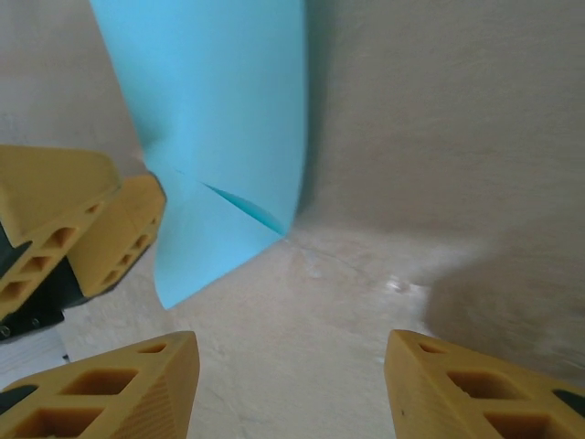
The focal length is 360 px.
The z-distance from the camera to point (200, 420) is 25 cm.
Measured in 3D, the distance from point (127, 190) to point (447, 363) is 15 cm.
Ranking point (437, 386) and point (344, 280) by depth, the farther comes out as point (344, 280).
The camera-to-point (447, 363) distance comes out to 7 cm.
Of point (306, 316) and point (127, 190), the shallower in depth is point (306, 316).
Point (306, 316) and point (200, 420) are 17 cm apart.
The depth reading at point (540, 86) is 6 cm.
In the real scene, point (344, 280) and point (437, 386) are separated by 5 cm, point to point.
